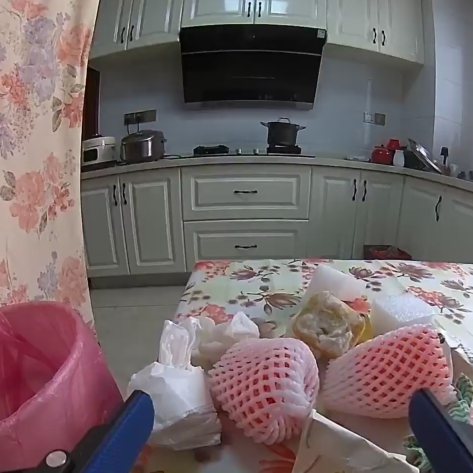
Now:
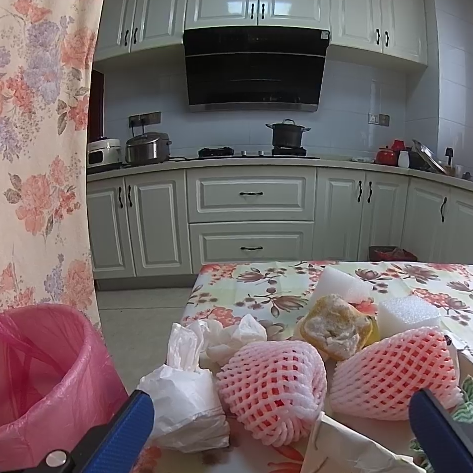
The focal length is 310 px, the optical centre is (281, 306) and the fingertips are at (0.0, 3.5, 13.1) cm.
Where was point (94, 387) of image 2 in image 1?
[86, 384]
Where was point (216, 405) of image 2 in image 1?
[207, 402]
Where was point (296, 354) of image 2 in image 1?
[288, 351]
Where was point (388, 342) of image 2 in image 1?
[381, 339]
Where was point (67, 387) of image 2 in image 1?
[59, 384]
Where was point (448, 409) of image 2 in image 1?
[443, 407]
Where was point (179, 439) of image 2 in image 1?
[170, 436]
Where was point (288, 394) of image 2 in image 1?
[280, 391]
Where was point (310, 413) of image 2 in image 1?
[302, 410]
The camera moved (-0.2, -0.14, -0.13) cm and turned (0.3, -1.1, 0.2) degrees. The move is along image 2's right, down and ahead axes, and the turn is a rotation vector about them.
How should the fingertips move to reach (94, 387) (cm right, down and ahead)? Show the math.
In image 1: (86, 384)
Lens distortion: too large to triangulate
Estimated depth ≈ 23.7 cm
Right of the camera ≈ -16.9 cm
Down from the camera ≈ 7.3 cm
From the fingertips = (right, down, depth) - fingertips = (-16.9, 7.3, 23.7) - (0.0, 3.5, 13.1) = (-16.9, 3.8, 10.6) cm
Between the fingers? no
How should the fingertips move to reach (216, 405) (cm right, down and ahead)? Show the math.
In image 1: (207, 402)
Lens distortion: small
Corrected for the turn = (207, 402) rotated by (-0.3, 1.1, -0.2) degrees = (213, 404)
Shift in x = 213 - 216 = -3 px, too small to triangulate
Estimated depth ≈ 24.1 cm
Right of the camera ≈ -5.3 cm
Down from the camera ≈ 8.1 cm
From the fingertips = (right, down, depth) - fingertips = (-5.3, 8.1, 24.1) - (0.0, 3.5, 13.1) = (-5.3, 4.6, 11.0) cm
Between the fingers? no
